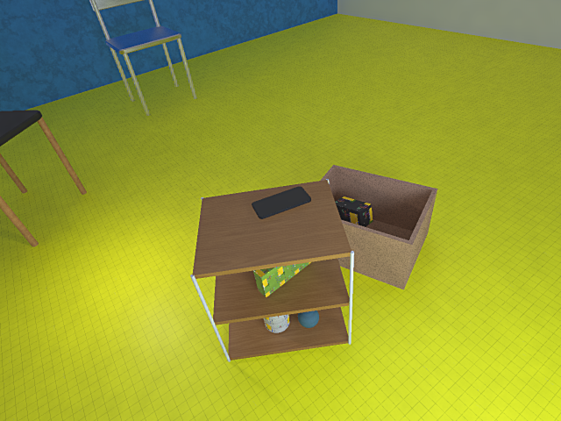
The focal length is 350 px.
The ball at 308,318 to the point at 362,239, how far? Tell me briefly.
Straight line: 12.1 inches.
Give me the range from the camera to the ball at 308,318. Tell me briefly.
Roughly 41.8 inches from the viewpoint.
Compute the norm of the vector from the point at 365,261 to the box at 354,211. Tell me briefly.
Roughly 7.3 inches.
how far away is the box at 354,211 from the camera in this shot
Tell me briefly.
It's roughly 49.9 inches from the lens.
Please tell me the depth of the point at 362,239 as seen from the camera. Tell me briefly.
I'd say 45.1 inches.
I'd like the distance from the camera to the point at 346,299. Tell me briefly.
The point at 346,299 sits about 36.9 inches away.
